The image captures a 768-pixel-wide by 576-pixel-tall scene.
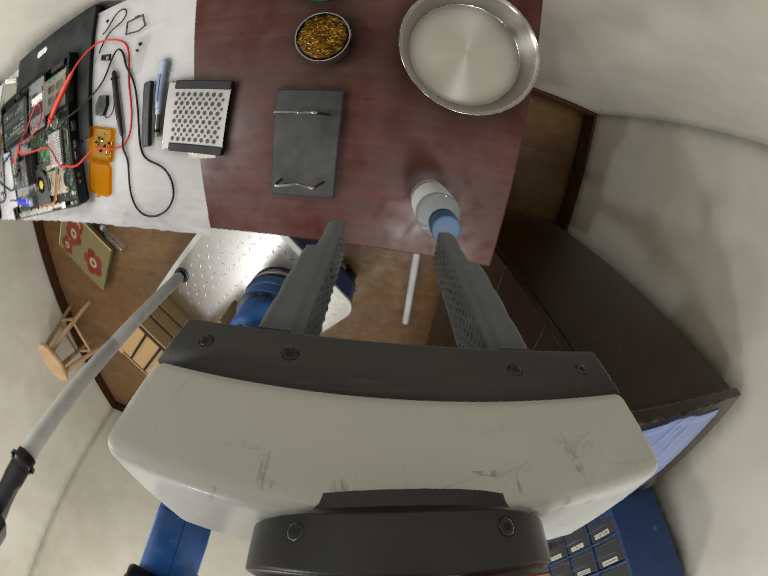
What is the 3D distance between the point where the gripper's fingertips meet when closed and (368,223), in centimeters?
17.7

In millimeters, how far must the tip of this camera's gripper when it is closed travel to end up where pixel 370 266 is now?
1001

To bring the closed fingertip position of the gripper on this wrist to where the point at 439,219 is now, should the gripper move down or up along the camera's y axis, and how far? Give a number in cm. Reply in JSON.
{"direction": "up", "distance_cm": 2.6}

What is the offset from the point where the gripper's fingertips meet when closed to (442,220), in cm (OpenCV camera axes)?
(4.4, -2.5, 4.1)

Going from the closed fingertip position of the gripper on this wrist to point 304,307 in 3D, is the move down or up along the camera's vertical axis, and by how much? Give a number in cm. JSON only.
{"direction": "down", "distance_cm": 3.8}

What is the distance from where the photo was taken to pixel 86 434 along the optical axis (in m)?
1.42

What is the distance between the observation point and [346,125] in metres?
0.31

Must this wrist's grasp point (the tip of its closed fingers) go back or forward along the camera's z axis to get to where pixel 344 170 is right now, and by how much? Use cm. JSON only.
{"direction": "forward", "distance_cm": 13.5}

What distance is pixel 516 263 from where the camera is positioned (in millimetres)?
628

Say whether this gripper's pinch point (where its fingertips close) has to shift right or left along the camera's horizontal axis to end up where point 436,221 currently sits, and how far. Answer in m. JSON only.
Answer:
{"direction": "right", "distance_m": 0.039}

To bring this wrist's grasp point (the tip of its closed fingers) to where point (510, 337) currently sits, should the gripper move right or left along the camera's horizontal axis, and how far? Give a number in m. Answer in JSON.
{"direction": "right", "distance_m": 0.042}

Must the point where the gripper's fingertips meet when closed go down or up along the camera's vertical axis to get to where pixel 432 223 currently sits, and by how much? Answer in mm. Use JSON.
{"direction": "up", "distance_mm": 23}

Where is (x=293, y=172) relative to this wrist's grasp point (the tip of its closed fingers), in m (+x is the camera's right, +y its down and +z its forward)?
(-0.111, -0.105, 0.127)

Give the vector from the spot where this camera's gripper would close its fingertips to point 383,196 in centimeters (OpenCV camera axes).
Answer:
(-0.5, -7.9, 15.1)

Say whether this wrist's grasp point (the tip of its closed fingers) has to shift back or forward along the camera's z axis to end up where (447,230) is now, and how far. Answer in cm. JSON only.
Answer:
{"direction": "forward", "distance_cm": 4.5}

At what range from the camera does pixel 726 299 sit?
0.35 metres

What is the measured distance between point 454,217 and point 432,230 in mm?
22

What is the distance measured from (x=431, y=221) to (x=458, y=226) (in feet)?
0.08

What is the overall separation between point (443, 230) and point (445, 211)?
18 millimetres

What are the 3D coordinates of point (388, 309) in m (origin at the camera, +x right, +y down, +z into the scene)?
(0.019, 0.092, 1.305)
